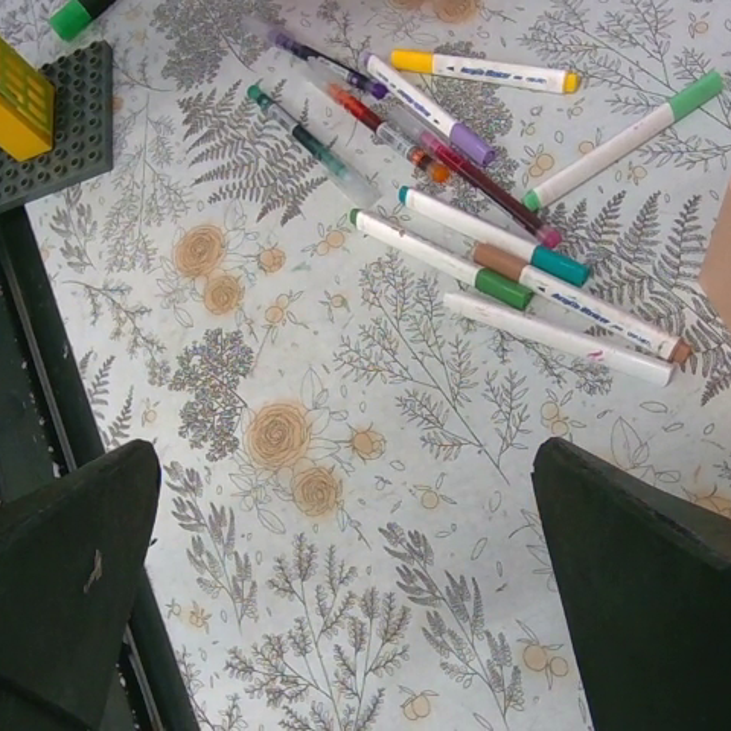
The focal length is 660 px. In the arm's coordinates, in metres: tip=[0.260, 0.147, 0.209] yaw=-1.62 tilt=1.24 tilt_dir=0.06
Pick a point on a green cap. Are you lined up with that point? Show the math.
Green cap: pixel (492, 285)
Spot straight below the gripper: (481, 541)
Offset right in the picture ≈ 0.018 m
Offset up in the picture ≈ 0.135 m
Picture right, in the arm's axes = (cos(yaw), sin(yaw)) = (cos(-1.62), sin(-1.62)) = (-0.049, -0.999)
Picture up, in the arm's axes = (-sin(yaw), cos(yaw)) = (0.999, -0.049)
Move = offset right × picture right + offset up × picture up = 0.018 × (-0.049, -0.999) + 0.135 × (0.999, -0.049) = (0.134, -0.025) m
Goal = tip + move = (0.260, 0.147) + (0.134, -0.025) = (0.394, 0.122) m
Length of the move = √(0.134² + (-0.025)²) = 0.136 m
Lined up (within 0.02 m)? 0.136 ≥ 0.02, so no
